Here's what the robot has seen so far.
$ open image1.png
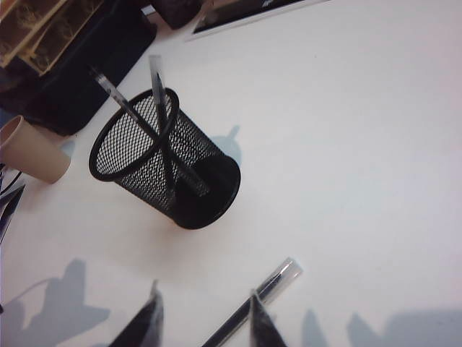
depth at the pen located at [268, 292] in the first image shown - 0.23 m
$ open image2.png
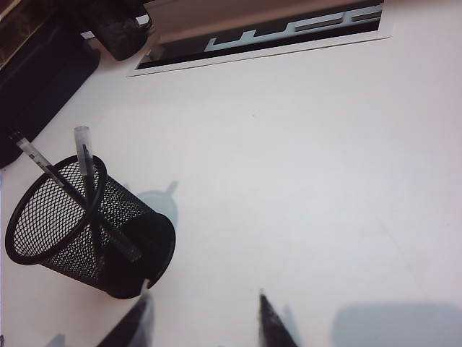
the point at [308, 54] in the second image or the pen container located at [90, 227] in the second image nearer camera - the pen container located at [90, 227] in the second image
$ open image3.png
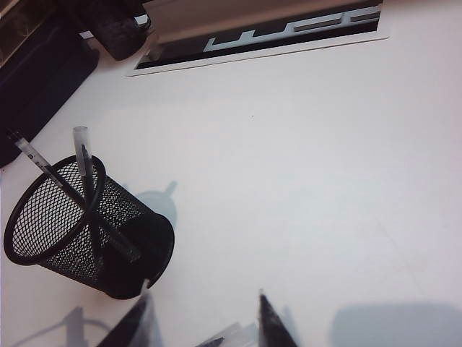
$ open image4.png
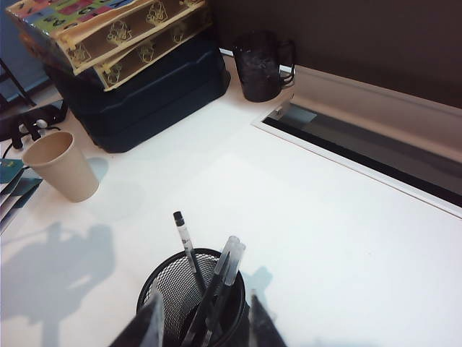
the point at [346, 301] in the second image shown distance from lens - 0.21 m
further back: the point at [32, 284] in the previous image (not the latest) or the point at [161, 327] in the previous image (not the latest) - the point at [32, 284] in the previous image (not the latest)
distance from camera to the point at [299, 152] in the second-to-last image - 0.30 m
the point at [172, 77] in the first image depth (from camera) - 0.50 m
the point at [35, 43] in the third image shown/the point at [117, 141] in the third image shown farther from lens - the point at [35, 43] in the third image shown
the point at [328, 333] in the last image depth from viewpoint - 0.32 m
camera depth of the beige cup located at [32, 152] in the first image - 0.48 m
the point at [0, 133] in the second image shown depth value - 0.51 m
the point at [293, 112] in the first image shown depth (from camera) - 0.32 m
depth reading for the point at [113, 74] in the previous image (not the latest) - 0.57 m
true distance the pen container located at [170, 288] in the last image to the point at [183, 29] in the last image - 0.48 m
